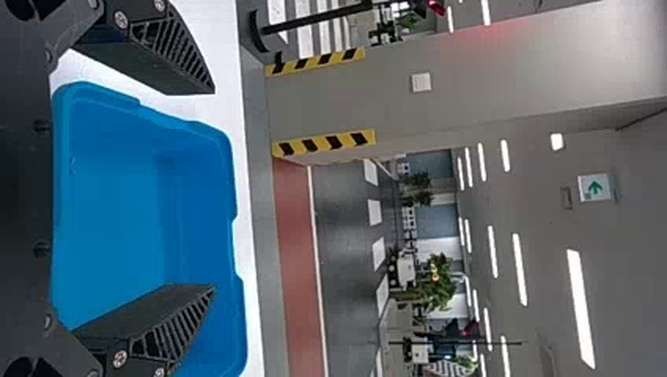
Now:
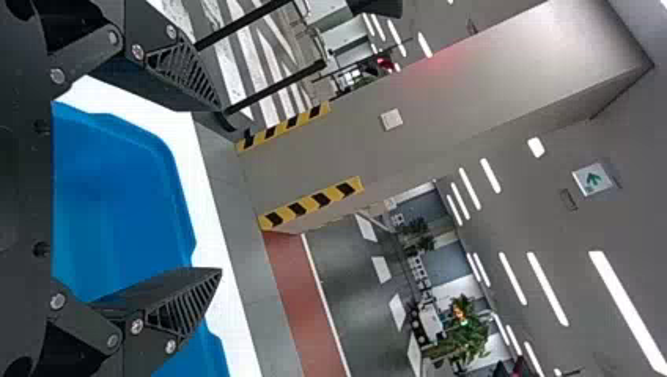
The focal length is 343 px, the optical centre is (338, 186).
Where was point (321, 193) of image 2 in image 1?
[335, 137]
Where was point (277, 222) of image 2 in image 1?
[288, 152]
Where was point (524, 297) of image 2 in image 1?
[497, 270]
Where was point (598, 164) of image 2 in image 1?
[605, 175]
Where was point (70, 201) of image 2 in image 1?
[159, 170]
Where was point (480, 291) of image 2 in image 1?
[460, 254]
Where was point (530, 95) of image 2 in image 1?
[563, 94]
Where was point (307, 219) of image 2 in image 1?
[317, 156]
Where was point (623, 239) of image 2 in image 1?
[601, 248]
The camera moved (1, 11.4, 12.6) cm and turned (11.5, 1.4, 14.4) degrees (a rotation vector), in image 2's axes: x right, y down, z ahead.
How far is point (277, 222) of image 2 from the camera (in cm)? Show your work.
Same point in image 1: (288, 152)
Lens distortion: small
Without the rotation = (288, 152) rotated by (-11.5, -1.4, -14.4) degrees = (281, 235)
Parallax in y = 235 - 222 = 13 px
Pixels from centre = 235 - 186 = 49 px
Depth = (focal length * move down - pixels from centre * move ahead) / parallax = (343 * 11.4 - 49 * 12.6) / 13 = (3910.2 - 617.4) / 13 = 3292.8 / 13 = 253.3 cm
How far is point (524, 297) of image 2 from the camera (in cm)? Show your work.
Same point in image 1: (497, 270)
Lens distortion: small
Without the rotation = (497, 270) rotated by (-11.5, -1.4, -14.4) degrees = (522, 301)
Parallax in y = 301 - 297 = 4 px, too small to triangulate
Estimated depth: about 754.2 cm
